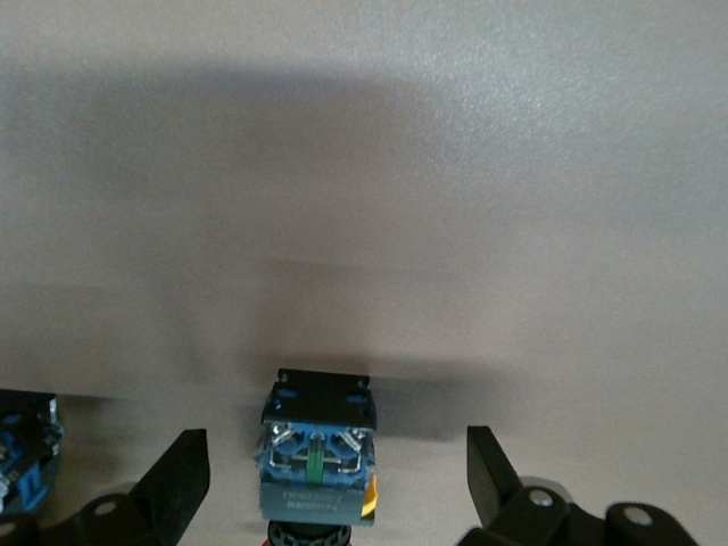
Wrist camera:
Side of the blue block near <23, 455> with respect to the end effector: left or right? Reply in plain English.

Should be left.

